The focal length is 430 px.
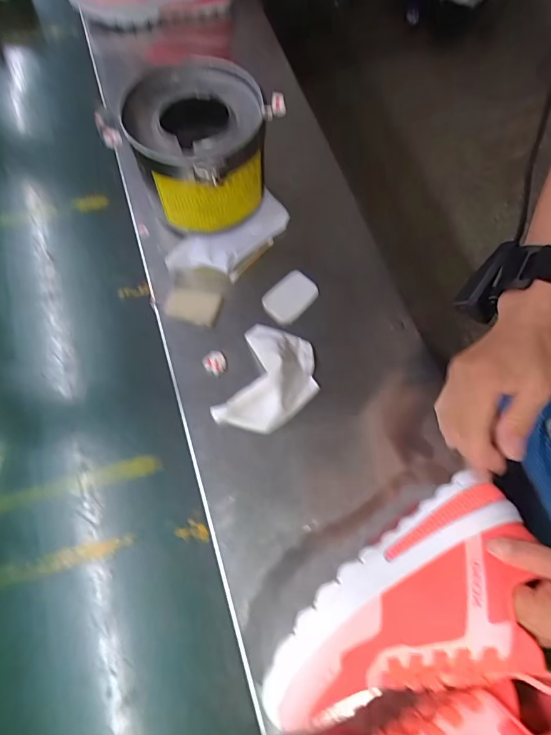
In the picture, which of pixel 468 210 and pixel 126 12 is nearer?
pixel 126 12

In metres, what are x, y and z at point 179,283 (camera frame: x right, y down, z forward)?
(-0.107, -0.094, 0.477)

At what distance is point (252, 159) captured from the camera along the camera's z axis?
1.406 feet

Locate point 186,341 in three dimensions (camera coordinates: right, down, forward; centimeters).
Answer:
(-9.4, -2.7, 45.3)

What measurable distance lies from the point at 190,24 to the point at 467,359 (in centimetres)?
67.2

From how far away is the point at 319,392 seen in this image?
0.435 m

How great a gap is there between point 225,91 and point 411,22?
165.8cm

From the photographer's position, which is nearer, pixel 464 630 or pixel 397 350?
pixel 464 630

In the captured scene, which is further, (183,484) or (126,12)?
(126,12)

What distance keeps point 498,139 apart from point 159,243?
1.476 meters

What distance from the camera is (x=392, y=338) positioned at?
1.547 ft

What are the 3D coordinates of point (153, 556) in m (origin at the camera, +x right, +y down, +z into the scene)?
(-0.116, 0.181, 0.409)

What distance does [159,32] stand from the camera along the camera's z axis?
64.9cm

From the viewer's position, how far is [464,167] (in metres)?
1.501

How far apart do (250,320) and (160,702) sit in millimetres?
360

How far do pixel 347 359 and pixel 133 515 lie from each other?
26.8cm

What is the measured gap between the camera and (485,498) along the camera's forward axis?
33.5 cm

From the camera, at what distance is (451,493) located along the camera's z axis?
33.8cm

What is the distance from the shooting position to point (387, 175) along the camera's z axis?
139.3cm

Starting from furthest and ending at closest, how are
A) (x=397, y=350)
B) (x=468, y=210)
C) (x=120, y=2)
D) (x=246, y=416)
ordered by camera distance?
(x=468, y=210), (x=120, y=2), (x=397, y=350), (x=246, y=416)

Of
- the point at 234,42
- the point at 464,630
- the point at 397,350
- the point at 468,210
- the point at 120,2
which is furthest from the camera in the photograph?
the point at 468,210

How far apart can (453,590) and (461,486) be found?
80 millimetres

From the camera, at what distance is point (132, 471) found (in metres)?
0.433
